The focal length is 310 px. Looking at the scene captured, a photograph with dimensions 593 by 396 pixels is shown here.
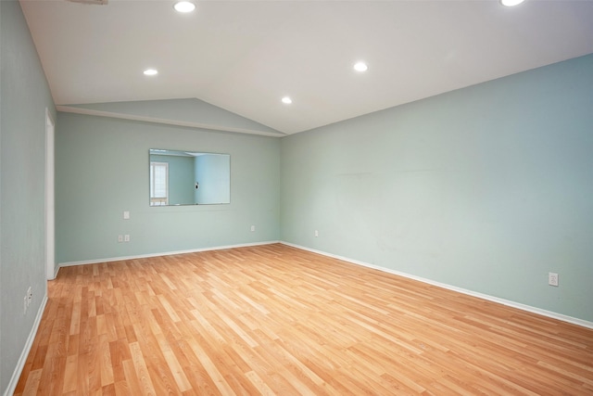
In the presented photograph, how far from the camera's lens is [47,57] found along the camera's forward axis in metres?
2.96

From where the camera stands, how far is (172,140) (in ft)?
18.8

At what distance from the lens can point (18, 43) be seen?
82.4 inches

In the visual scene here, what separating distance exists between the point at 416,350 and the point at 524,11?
2767mm

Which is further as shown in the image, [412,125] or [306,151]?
[306,151]

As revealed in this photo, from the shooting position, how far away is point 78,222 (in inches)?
194

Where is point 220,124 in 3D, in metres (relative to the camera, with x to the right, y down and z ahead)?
(-1.41, -1.37, 5.79)

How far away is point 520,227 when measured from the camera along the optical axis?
3260mm

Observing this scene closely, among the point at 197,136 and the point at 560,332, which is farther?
the point at 197,136

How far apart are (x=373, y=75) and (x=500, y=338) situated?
3.00 metres

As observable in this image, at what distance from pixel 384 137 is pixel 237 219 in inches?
135

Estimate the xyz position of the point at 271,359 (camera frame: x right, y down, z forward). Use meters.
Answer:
(-0.18, 1.17, 2.24)

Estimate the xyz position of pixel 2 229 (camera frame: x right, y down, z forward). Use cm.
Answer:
(-165, 18, 174)

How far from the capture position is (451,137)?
387cm

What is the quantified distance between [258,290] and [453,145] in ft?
9.86

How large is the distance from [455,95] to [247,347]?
3647 millimetres

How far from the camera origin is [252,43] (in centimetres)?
341

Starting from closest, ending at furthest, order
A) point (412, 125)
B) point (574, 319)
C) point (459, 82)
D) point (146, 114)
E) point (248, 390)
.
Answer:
point (248, 390) < point (574, 319) < point (459, 82) < point (412, 125) < point (146, 114)

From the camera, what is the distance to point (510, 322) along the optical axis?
2.90 m

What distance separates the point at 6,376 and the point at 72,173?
392 cm

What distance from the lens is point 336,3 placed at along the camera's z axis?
105 inches

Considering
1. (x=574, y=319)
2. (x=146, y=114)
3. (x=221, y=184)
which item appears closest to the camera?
(x=574, y=319)

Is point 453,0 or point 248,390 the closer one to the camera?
point 248,390
